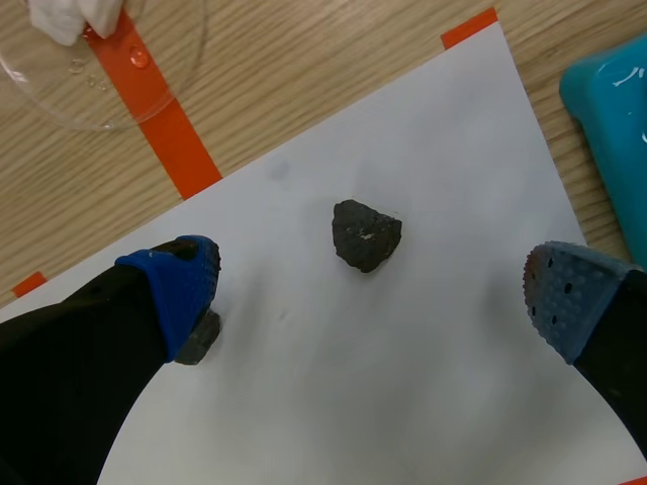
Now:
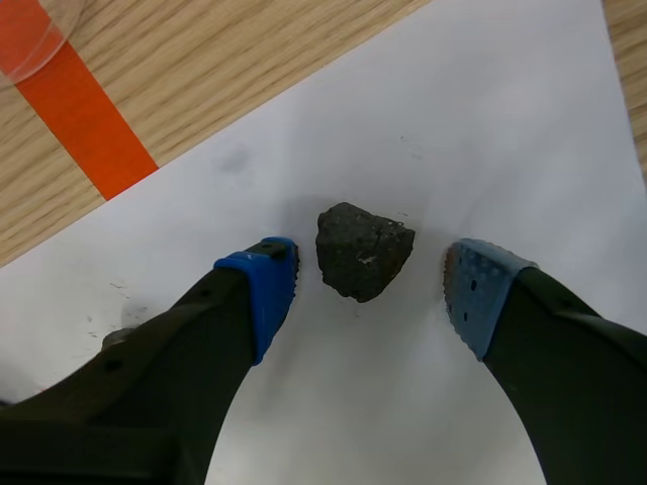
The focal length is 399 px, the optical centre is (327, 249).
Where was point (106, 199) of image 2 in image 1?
[184, 200]
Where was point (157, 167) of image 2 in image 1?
[221, 177]
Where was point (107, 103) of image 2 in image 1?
[195, 136]
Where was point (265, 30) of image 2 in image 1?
[300, 90]
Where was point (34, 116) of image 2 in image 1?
[146, 144]
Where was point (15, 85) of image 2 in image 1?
[138, 124]
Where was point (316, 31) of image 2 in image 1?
[333, 91]
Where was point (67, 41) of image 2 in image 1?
[175, 98]
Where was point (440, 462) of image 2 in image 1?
[431, 433]
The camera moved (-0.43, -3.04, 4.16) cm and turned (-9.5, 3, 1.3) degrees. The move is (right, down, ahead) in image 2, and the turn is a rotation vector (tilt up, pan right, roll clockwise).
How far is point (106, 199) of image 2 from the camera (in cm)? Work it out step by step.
Same point in image 1: (184, 200)
Lens distortion: small
With the camera's turn undone = (184, 200) rotated by (9.5, -3, -1.3) degrees = (152, 133)
Shift in y = 133 - 199 = -66 px
Pixels from centre = 133 - 249 = -116 px
Depth = (focal length · move down - pixels from centre · move ahead) / shift = (399 · (-3.04) - (-116) · 4.16) / (-66) = (-1212.96 - (-482.56)) / (-66) = -730.4 / (-66) = 11.1 cm
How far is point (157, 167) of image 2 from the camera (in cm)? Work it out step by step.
Same point in image 1: (221, 177)
Lens distortion: small
With the camera's turn undone = (221, 177) rotated by (9.5, -3, -1.3) degrees = (190, 107)
Shift in y = 107 - 167 = -60 px
Pixels from centre = 107 - 249 = -142 px
Depth = (focal length · move down - pixels from centre · move ahead) / shift = (399 · (-3.04) - (-142) · 4.16) / (-60) = (-1212.96 - (-590.72)) / (-60) = -622.24 / (-60) = 10.4 cm
